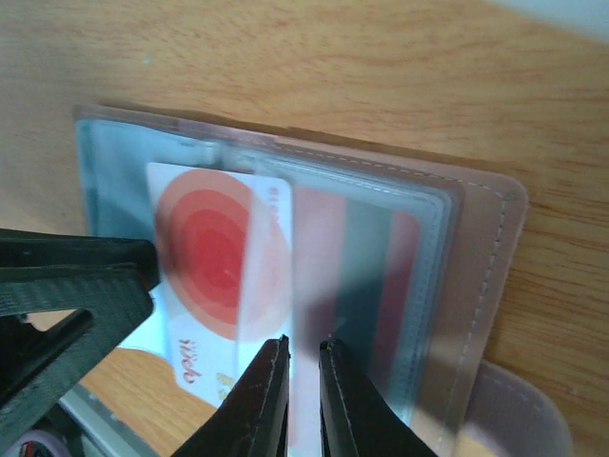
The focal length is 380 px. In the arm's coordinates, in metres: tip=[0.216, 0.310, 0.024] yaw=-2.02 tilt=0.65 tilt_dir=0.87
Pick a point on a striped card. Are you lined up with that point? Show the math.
Striped card: at (366, 268)
Spot straight below the gripper: (320, 344)
Gap right in the image ≈ 0.012 m
Gap up in the image ≈ 0.024 m
Image right, in the arm's axes = (cos(yaw), sin(yaw)) = (cos(-2.02), sin(-2.02)) = (-0.434, -0.901)
Image up, in the arm's axes = (-sin(yaw), cos(yaw)) = (0.901, -0.434)
Move = gap right × image right + gap up × image up = 0.012 × (-0.434, -0.901) + 0.024 × (0.901, -0.434) = (0.016, -0.021) m
Goal = tip + move = (0.216, 0.310) + (0.016, -0.021) = (0.232, 0.289) m
Length of the move = √(0.016² + (-0.021)²) = 0.026 m
Lined up (within 0.02 m)? 0.026 ≥ 0.02, so no
